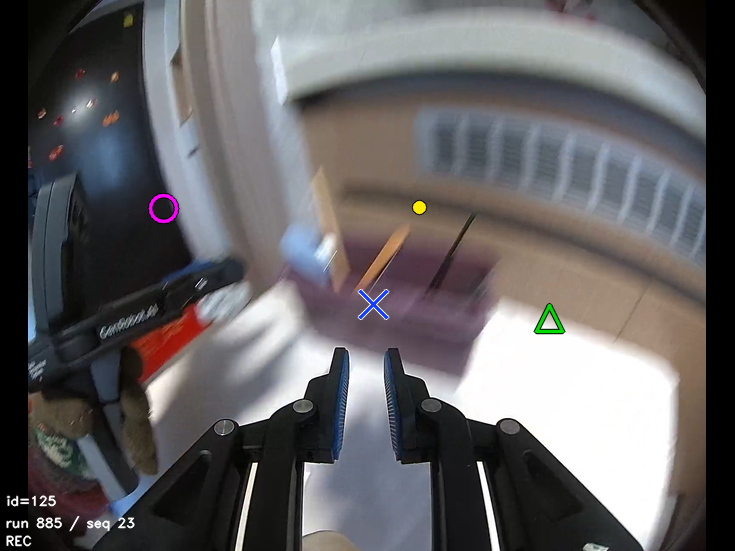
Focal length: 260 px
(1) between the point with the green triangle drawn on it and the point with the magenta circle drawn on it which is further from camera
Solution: the point with the magenta circle drawn on it
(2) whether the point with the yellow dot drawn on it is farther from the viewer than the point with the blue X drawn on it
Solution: yes
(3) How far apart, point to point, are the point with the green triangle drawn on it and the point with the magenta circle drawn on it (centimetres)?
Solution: 184.3 cm
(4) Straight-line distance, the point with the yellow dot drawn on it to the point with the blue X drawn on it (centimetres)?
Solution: 17.2 cm
